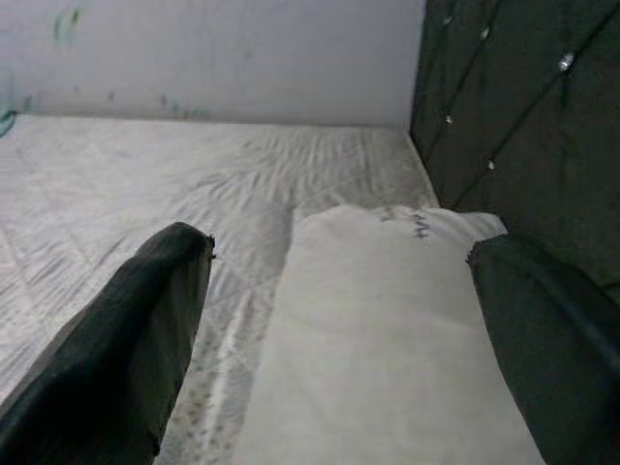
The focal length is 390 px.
I need to know: is pixel (x=315, y=139) nearer the camera than pixel (x=217, y=273) is? Write 1 for yes and 0 for no.
0

I need to know: is pixel (x=123, y=153) nearer the camera than pixel (x=211, y=186) is? Write 1 for yes and 0 for no.
0

I need to know: is pixel (x=318, y=158) nearer the camera than pixel (x=550, y=215) is? Write 1 for yes and 0 for no.
0

How far away from the viewer does pixel (x=387, y=284) sit (millimetres)? Roughly is fine. Answer in a sentence.
Relative to the camera, pixel (x=387, y=284) sits at a depth of 416 millimetres.

I want to know how far pixel (x=217, y=273) is from pixel (x=387, y=284). Give it in millimetres. Roughly is fine. Tell me briefly.
Pixel (x=217, y=273) and pixel (x=387, y=284) sit about 342 millimetres from each other.

